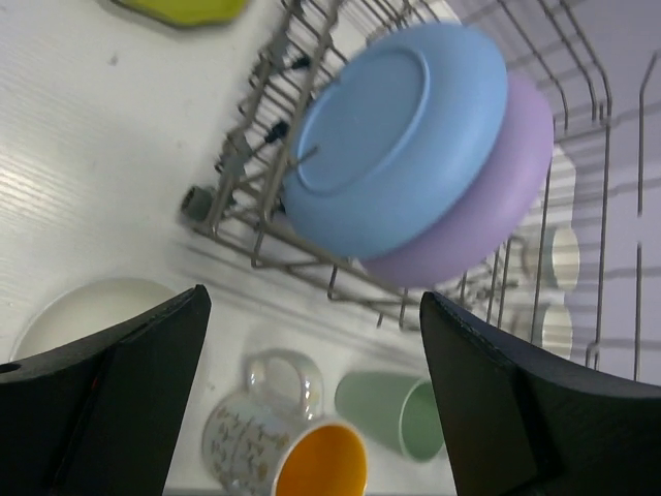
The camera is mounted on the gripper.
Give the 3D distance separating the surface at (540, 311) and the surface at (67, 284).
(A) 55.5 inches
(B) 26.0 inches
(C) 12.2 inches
(B)
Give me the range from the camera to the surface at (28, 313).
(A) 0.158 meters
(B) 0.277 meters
(B)
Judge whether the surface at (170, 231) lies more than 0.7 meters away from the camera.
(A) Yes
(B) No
(B)
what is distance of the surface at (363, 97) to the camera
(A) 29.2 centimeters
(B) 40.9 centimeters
(A)
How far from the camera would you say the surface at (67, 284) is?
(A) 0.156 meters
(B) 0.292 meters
(B)
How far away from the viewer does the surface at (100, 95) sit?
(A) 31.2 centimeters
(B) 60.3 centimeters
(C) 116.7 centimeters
(A)
